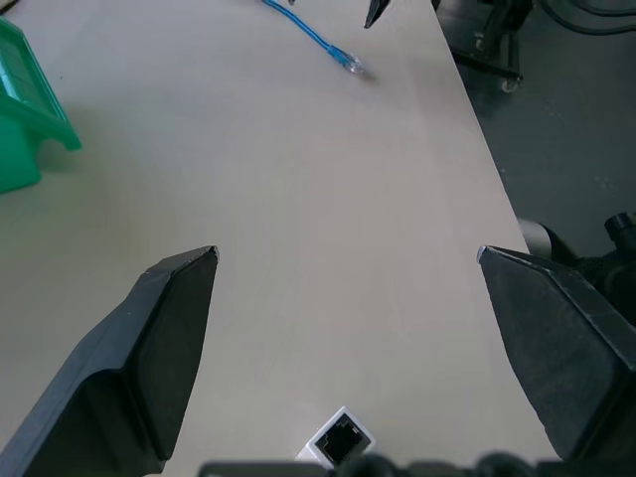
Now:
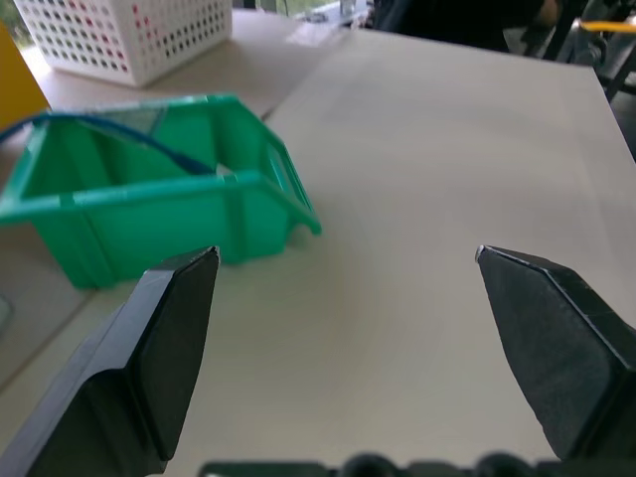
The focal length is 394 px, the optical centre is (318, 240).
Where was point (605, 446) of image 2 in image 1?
on the gripper
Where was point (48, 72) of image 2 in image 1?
out of view
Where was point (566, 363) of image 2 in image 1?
on the gripper
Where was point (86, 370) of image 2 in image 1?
on the gripper
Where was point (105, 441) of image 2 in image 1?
on the gripper
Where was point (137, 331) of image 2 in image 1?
on the gripper
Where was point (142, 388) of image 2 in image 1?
on the gripper
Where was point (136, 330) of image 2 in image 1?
on the gripper
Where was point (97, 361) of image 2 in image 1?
on the gripper
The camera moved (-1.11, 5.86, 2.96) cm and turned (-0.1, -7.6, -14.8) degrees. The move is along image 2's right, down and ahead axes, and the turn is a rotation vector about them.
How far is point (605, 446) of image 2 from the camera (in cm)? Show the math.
Same point in image 1: it moves with the camera, so can't triangulate
Depth by eye ~ 6.2 cm
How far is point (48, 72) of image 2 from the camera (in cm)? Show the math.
Same point in image 1: out of view, so can't triangulate
Depth by eye ~ 54.4 cm
